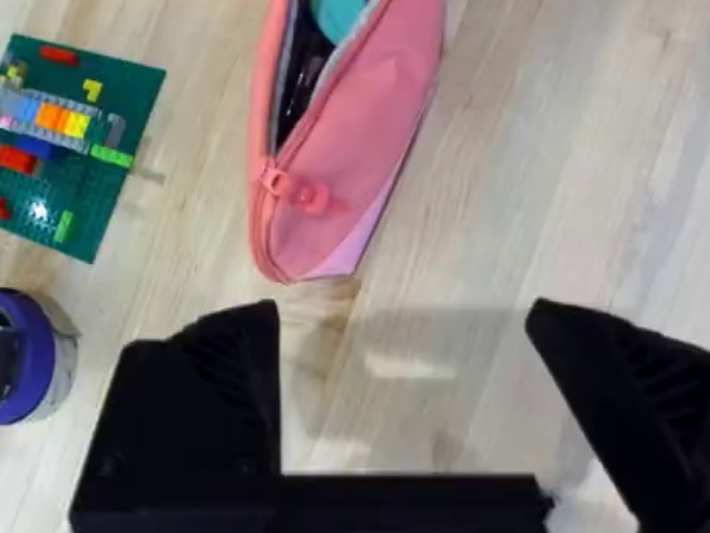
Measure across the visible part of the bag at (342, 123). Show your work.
Real span: about 14.2 cm
Endpoints: (330, 275), (350, 30)
Apparent span = sqrt((350 - 330)^2 + (275 - 30)^2) = 246 px
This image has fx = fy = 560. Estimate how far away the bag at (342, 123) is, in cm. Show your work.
Depth = focal length * real span / apparent span = 560 * 14.2 / 246 = 32.3 cm
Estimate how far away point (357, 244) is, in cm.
35.5
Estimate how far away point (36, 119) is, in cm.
39.2
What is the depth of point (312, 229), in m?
0.327
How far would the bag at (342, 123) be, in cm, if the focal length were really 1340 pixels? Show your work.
Depth = focal length * real span / apparent span = 1340 * 14.2 / 246 = 77.3 cm
